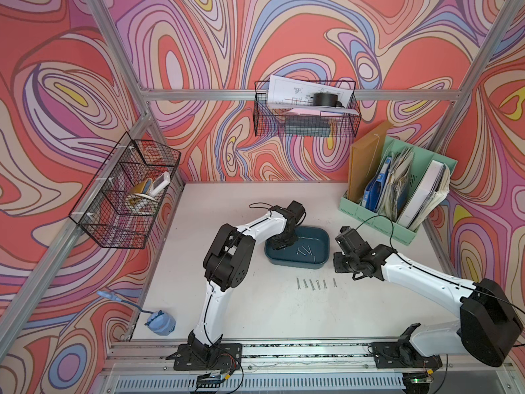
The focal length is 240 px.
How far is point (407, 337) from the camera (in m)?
0.651
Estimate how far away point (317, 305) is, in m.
0.860
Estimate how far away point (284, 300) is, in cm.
86.9
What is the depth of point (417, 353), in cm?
63.5
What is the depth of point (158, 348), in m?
0.780
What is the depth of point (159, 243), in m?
1.061
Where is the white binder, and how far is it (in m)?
(431, 178), 0.873 m
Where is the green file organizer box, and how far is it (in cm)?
(397, 188), 91.0 cm
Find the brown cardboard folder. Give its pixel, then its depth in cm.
(364, 154), 88.6 cm
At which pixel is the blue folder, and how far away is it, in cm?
(372, 194), 99.4 cm
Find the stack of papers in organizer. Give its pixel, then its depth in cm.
(400, 159), 95.0 cm
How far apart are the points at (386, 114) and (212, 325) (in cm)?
98.0
